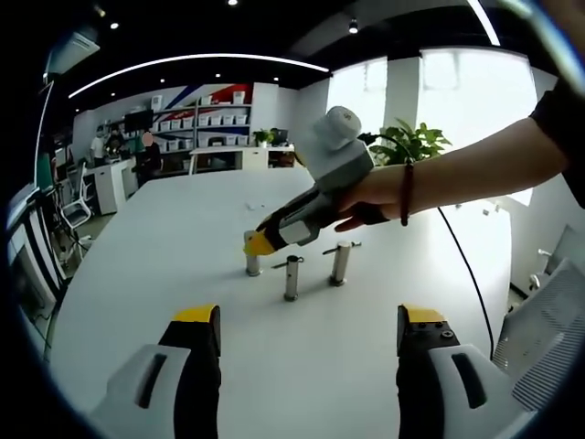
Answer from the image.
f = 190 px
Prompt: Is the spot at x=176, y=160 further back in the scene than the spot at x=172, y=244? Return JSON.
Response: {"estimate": true}

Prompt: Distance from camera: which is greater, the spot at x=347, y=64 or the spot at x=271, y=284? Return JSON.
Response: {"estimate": "spot at x=347, y=64"}

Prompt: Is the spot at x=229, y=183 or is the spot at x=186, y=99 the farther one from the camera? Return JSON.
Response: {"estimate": "spot at x=186, y=99"}

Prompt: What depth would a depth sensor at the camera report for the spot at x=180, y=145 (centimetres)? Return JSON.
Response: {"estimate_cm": 391}

